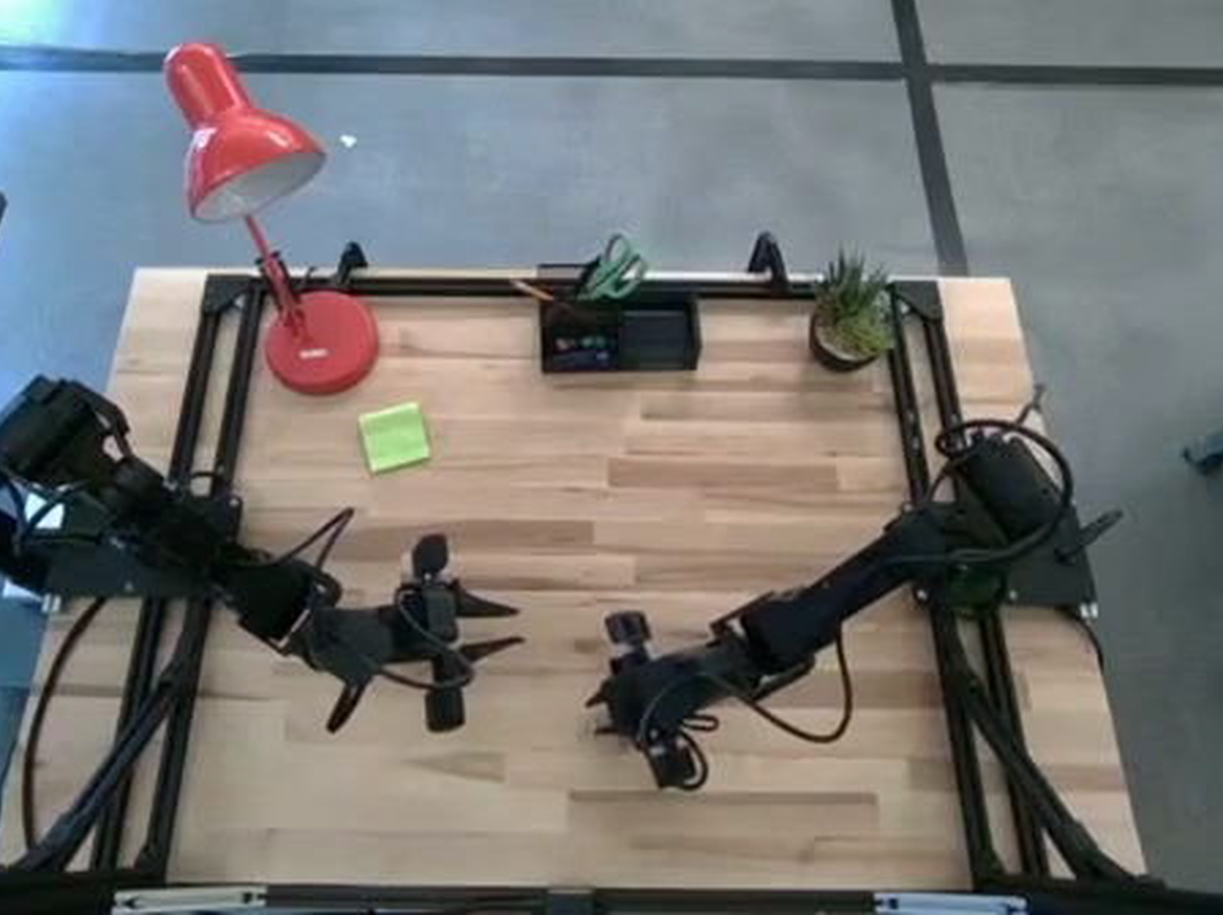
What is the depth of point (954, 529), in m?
0.895
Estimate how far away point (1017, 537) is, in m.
0.663
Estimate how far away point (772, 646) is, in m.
0.795
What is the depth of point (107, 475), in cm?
75.7
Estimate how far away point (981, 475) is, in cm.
67.5
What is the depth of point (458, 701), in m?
0.811
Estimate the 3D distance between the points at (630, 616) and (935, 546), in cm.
35.1
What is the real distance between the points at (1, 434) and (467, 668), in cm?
44.3
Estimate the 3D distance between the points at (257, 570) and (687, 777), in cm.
46.5
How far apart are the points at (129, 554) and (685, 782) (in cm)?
60.3
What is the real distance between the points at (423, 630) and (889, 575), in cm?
40.4
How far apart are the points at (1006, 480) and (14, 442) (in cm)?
75.4
